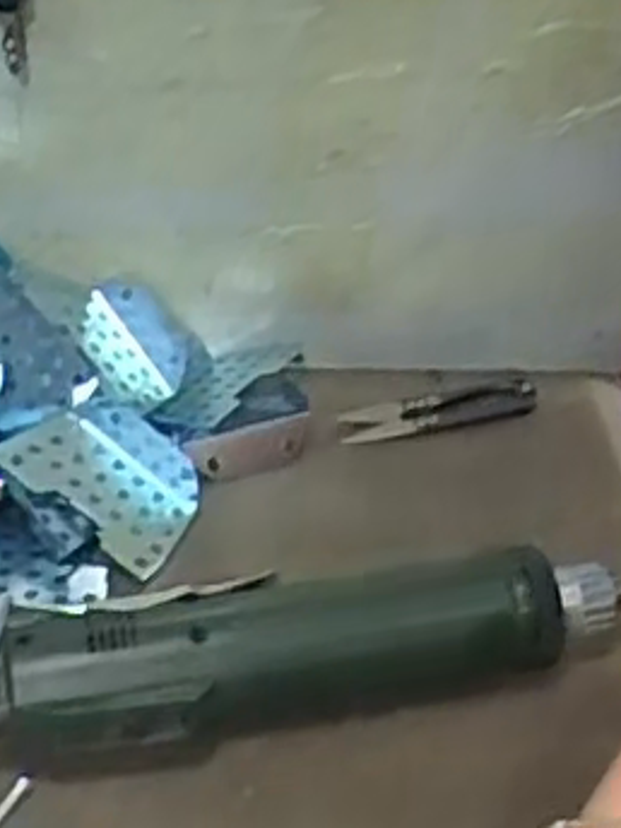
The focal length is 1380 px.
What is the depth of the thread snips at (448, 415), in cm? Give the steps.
Opposite edges: (342, 431), (537, 393)
Real size ≈ 8.9 cm
Size in pixels = √((537 − 342)² + (431 − 393)²) = 199 px
Distance from the camera = focal length × real size ÷ size in pixels = 1380 × 8.9 ÷ 199 = 61.7 cm
